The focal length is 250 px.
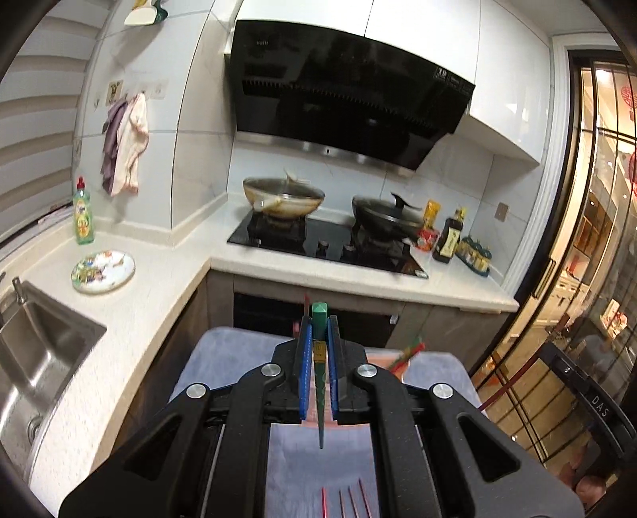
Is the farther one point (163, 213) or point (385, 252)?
point (385, 252)

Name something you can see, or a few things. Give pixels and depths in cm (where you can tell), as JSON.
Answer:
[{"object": "L-shaped counter", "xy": [167, 271], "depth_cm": 56.2}, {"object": "blue-grey towel", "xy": [223, 359], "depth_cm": 46.1}, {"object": "sink", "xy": [40, 339]}, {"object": "patterned plate", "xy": [104, 271]}, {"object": "green chopstick", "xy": [319, 399]}, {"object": "dish soap bottle", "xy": [84, 215]}]

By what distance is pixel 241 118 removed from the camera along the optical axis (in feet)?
3.02

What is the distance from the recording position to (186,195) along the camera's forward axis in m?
0.71

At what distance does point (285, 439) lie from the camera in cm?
33.3

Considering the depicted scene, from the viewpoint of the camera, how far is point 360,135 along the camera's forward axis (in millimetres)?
978

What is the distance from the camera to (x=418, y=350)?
31.3 centimetres

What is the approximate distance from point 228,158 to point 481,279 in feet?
4.52

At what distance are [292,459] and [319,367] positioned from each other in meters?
0.33

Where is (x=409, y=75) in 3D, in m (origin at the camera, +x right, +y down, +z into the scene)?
(0.311, -0.634, 0.634)

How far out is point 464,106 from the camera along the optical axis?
0.68 metres

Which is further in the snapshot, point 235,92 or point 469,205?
point 469,205

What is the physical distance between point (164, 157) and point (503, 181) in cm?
156.5

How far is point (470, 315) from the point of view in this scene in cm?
87.1

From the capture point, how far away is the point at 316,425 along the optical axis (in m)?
0.37

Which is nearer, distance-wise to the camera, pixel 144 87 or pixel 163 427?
pixel 163 427

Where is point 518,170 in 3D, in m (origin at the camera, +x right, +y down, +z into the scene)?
(1.059, -0.468, 0.919)

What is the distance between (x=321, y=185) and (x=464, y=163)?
32.96 inches
